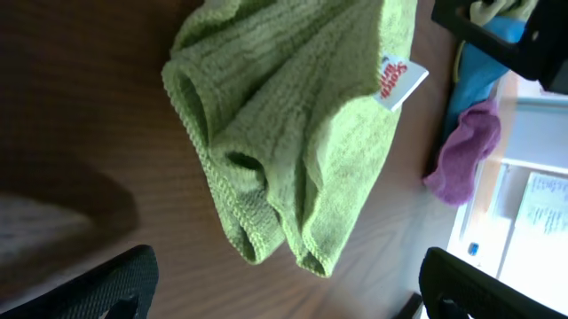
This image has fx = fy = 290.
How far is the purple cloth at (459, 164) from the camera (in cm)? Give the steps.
Physical span ≈ 18.0 cm
Edges: (441, 199), (495, 102)
Span in the image = √((495 − 441)² + (199 − 102)²) = 111 px
Distance = focal length × physical span / span in the image = 290 × 18.0 / 111 = 47.0 cm
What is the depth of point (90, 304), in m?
0.066
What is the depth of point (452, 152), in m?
0.436
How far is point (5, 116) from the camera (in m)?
0.072
